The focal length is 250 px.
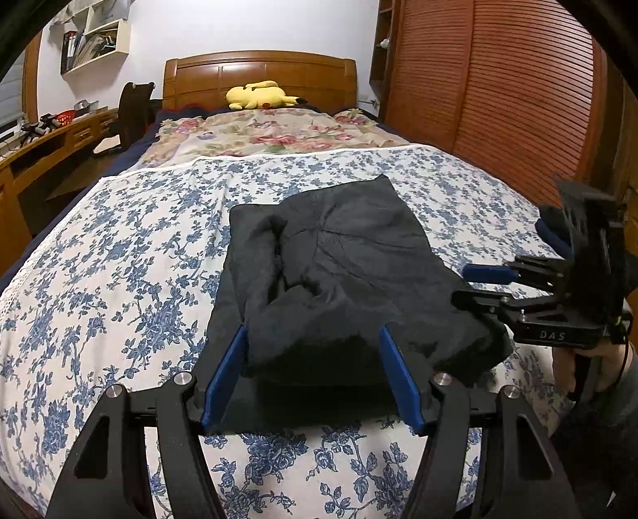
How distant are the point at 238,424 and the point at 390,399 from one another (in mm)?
119

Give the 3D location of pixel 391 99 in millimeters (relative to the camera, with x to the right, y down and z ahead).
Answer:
(480, -1057, 1390)

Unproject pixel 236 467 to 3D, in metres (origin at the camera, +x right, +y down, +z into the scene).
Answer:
(-0.054, 0.137, 0.119)

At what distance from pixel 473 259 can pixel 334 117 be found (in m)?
1.402

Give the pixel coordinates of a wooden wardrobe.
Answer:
(504, 94)

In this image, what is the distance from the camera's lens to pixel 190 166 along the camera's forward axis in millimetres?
602

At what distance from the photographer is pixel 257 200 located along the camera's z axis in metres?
0.469

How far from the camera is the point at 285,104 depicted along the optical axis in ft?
4.520

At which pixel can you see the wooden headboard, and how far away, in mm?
[258,73], 1367 mm

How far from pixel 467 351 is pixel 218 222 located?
0.372 m

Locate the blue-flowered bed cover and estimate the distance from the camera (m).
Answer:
(114,278), 0.263 m

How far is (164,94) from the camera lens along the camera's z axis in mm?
1214

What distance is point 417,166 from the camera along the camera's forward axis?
727 mm

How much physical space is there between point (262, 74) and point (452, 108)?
1233 millimetres

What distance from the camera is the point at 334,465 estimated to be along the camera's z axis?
0.426 feet

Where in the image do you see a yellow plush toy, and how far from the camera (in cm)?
[260, 96], 131.2 cm

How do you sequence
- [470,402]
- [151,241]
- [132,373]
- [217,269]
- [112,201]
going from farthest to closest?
[112,201] → [151,241] → [217,269] → [132,373] → [470,402]

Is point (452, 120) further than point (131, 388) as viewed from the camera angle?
Yes

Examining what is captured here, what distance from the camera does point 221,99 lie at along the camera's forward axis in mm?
1366

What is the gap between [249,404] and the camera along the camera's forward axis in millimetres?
164

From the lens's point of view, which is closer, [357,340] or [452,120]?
[357,340]

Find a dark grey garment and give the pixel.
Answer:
[340,278]
